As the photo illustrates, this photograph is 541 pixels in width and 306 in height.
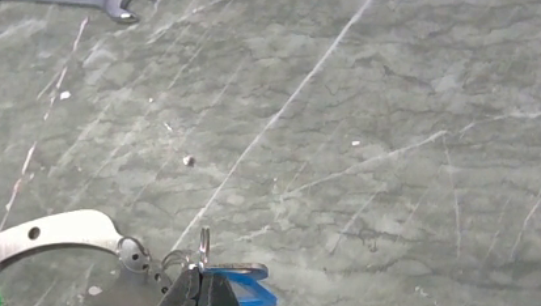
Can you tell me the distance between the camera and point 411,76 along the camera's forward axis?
1.082 feet

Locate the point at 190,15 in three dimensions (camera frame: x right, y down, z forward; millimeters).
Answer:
(-54, -91, 388)

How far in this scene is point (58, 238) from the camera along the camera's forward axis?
1.113ft

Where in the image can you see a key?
(237,284)

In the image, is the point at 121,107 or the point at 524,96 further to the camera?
the point at 121,107

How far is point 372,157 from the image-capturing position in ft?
1.034

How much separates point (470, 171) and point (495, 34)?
0.082m

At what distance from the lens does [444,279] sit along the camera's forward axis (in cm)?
28.0

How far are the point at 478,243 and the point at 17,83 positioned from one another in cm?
32.3

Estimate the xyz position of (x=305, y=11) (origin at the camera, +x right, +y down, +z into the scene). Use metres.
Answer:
(0.021, -0.087, 0.366)

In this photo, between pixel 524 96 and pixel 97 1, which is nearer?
pixel 524 96

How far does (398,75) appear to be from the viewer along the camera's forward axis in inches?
13.07

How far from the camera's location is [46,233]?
0.344 m

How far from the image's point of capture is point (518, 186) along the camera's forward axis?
29.1 centimetres

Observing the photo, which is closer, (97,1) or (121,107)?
(121,107)

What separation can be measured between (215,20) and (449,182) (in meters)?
0.183

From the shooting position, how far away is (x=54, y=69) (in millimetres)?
399

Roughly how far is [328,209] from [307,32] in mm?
116
